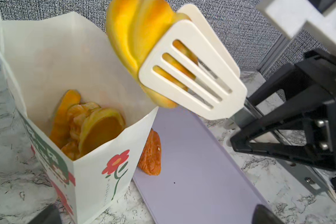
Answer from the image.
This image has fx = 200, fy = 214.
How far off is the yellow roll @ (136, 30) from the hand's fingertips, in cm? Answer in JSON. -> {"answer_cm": 10.9}
